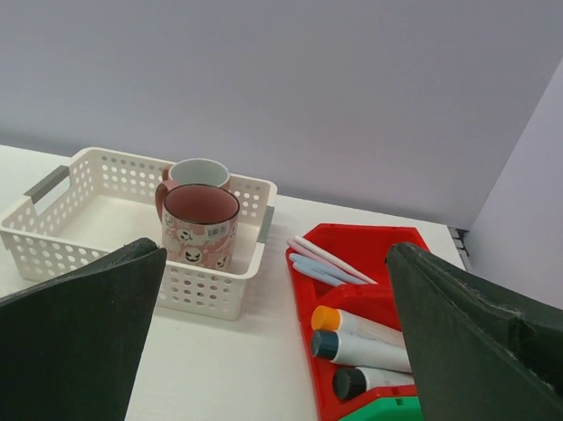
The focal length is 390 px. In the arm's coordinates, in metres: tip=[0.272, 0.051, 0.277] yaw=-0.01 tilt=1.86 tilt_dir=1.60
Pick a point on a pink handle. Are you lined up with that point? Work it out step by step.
Pink handle: pixel (167, 185)
Going straight down, the gripper lands: below the image
Gap right in the image ~ -0.113 m
Gap up in the image ~ 0.304 m
Image right, in the arm's axes = (cos(yaw), sin(yaw)) = (cos(-0.01), sin(-0.01)) = (1.000, -0.010)
Image up, in the arm's axes = (-sin(yaw), cos(yaw)) = (0.010, 1.000)
Move = gap right * image right + gap up * image up = -0.113 * (1.000, -0.010) + 0.304 * (0.010, 1.000) = (-0.110, 0.305) m
New position = tip + move = (0.272, 0.051) + (-0.110, 0.305) = (0.162, 0.356) m
Length of the move = sqrt((-0.110)**2 + 0.305**2) = 0.324 m
Lined up (within 0.02 m)? 0.324 >= 0.02, so no
